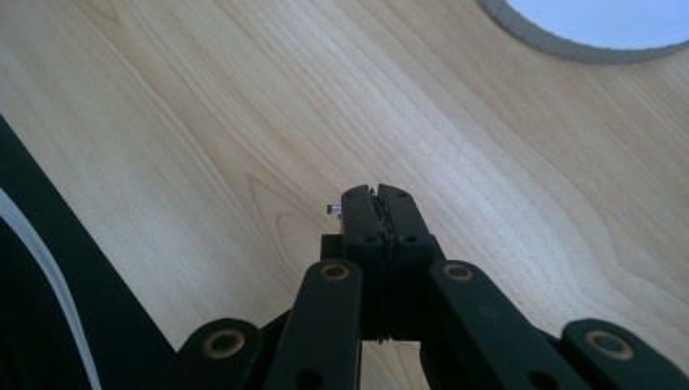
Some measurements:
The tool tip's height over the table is 92 millimeters.
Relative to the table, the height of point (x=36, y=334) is 0 millimeters.
